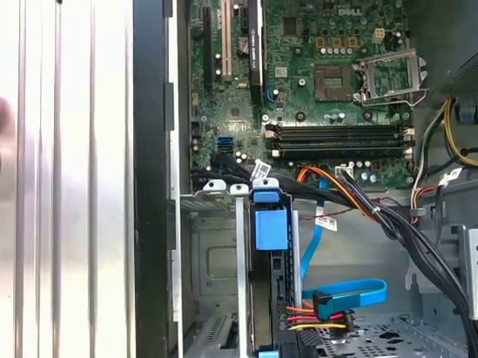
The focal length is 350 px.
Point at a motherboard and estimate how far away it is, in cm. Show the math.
Pixel: (303, 82)
Edge pixels: (191, 94), (424, 94)
Span in the image = 424 - 191 = 233 px
Physical span ≈ 25.0 cm
Distance from the camera = focal length · physical span / span in the image = 350 · 25.0 / 233 = 37.6 cm
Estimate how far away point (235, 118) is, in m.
0.38
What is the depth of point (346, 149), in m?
0.35
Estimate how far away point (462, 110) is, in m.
0.40
